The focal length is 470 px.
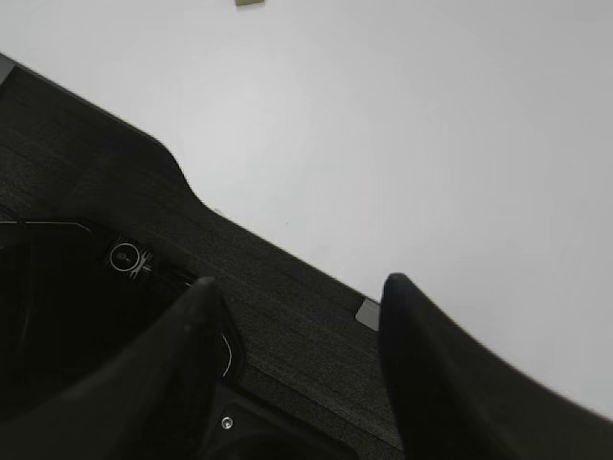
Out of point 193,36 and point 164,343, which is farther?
point 193,36

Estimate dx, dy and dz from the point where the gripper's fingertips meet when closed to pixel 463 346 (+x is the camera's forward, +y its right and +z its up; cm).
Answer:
(-3.6, 2.9, 0.1)

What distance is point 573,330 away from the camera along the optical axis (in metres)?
0.31

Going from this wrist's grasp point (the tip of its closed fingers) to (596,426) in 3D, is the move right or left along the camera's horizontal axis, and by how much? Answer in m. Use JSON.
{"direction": "right", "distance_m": 0.039}

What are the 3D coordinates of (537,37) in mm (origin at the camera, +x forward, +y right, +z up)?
(344, 166, 127)

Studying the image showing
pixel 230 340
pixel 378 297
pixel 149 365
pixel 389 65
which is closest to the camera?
pixel 149 365

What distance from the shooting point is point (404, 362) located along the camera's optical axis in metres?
0.10

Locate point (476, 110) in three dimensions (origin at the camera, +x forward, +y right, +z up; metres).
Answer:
(0.331, 0.118, 0.071)

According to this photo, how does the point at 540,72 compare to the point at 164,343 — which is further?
the point at 540,72

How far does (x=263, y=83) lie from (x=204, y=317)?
0.25 metres

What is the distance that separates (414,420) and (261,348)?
926mm

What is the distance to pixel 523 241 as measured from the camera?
12.49 inches

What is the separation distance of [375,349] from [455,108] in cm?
76.5

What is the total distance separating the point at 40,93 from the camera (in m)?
1.00

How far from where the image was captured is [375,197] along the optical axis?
12.44 inches

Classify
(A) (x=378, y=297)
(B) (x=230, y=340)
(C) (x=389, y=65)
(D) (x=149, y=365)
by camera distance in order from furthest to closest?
(B) (x=230, y=340)
(C) (x=389, y=65)
(A) (x=378, y=297)
(D) (x=149, y=365)

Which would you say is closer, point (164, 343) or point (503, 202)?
point (164, 343)

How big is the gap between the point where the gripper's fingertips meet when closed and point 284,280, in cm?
89.3

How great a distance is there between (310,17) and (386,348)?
281 mm

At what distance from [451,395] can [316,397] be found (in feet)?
3.19

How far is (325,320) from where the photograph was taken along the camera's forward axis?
39.48 inches

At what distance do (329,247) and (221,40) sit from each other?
0.531ft

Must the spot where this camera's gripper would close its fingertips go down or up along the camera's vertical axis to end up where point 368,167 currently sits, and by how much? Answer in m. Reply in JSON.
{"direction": "up", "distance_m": 0.056}

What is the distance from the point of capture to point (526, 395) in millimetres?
70

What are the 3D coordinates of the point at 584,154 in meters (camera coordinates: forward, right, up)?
(0.331, 0.193, 0.040)

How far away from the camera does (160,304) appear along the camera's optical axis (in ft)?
2.58

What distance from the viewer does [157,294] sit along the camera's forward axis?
804 mm
